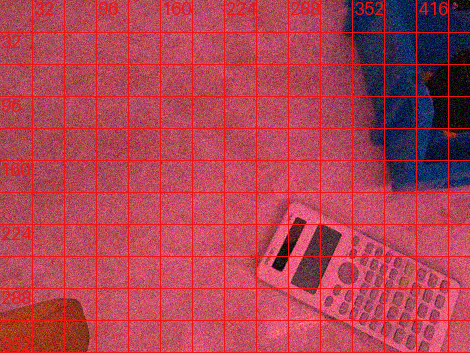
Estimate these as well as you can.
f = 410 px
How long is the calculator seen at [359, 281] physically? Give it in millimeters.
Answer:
Approximately 169 mm.
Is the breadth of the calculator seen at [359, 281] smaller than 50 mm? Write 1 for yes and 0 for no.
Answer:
0
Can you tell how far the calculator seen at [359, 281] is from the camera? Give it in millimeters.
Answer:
Approximately 355 mm.
